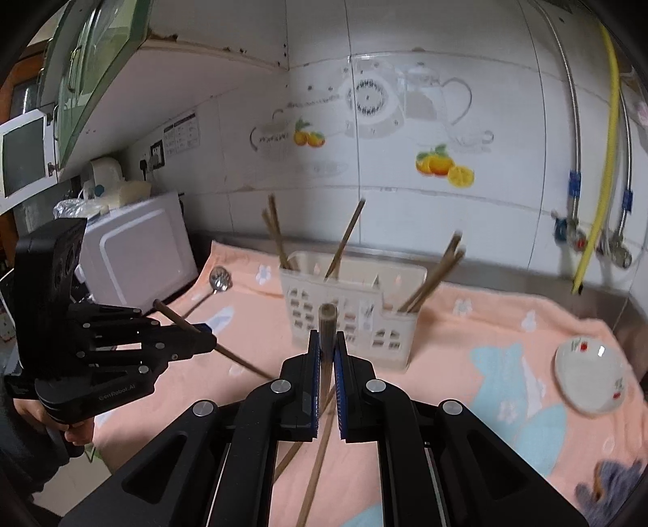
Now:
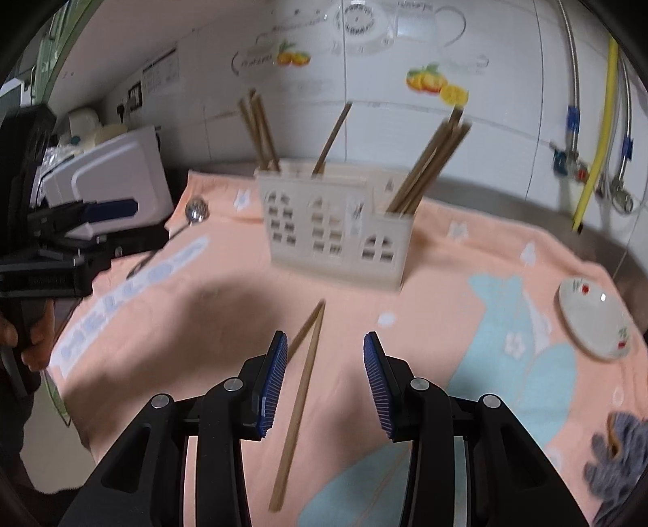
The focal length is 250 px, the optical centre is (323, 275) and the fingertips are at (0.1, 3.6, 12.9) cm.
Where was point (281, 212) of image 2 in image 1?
[302, 305]
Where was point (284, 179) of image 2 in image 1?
[303, 279]
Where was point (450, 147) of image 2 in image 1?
[449, 268]
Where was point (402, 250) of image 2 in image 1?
[408, 339]
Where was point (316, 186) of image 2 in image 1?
[332, 289]
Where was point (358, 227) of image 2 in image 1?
[369, 323]
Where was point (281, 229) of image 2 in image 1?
[302, 318]
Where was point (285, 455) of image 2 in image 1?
[304, 506]
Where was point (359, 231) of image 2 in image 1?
[370, 327]
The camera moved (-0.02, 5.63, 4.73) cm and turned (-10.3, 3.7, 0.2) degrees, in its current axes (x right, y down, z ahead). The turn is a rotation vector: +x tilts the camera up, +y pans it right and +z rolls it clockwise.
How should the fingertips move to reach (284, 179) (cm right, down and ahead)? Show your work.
Same point in image 1: (303, 279)
Lens distortion: too large to triangulate
Depth ~ 26.3 cm
Right of the camera ~ -4.4 cm
Down from the camera ~ -10.8 cm
Offset = (right, down, depth) - fingertips = (-4.4, -10.8, 26.3) - (0.1, 3.6, 12.9) = (-4.5, -14.4, 13.4) cm
Would the fingertips close on that exact spot? no
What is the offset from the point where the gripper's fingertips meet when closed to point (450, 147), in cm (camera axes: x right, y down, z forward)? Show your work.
Same point in image 1: (449, 268)
Lens distortion: too large to triangulate
Depth ~ 15.2 cm
Right of the camera ~ 9.6 cm
Down from the camera ~ -9.7 cm
Offset = (right, down, depth) - fingertips = (9.6, -9.7, 15.2) - (0.1, 3.6, 12.9) = (9.5, -13.3, 2.3) cm
Would the fingertips close on that exact spot? no
